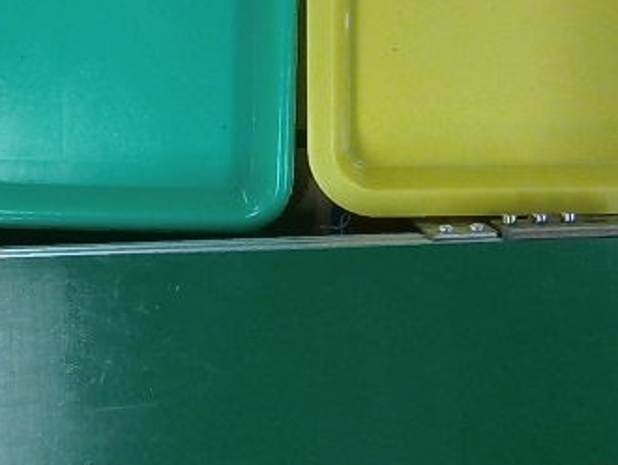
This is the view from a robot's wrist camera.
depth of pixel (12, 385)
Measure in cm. 42.3 centimeters
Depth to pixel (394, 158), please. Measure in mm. 484 millimeters
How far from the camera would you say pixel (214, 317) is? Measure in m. 0.421 meters
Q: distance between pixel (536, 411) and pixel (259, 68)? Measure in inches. 8.8 inches
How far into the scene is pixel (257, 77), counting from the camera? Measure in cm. 46.8 centimeters
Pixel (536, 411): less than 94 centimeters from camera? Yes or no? yes
